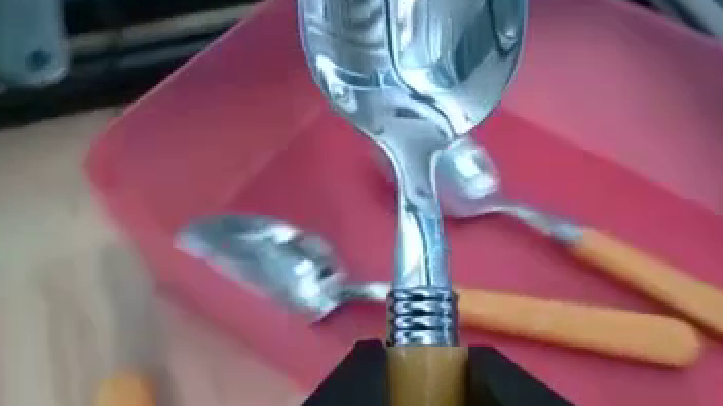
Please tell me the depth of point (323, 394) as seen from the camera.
0.08 m.
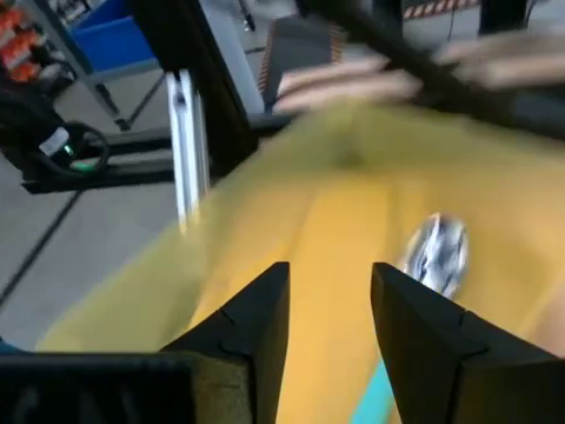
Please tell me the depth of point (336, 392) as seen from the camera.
0.20 m.
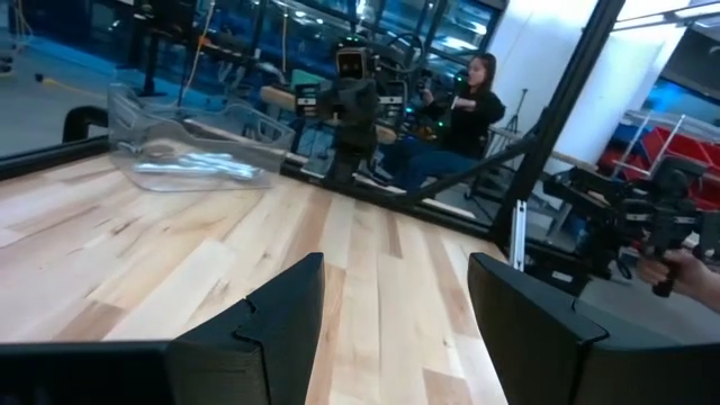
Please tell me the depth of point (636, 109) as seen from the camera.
3.80 m.
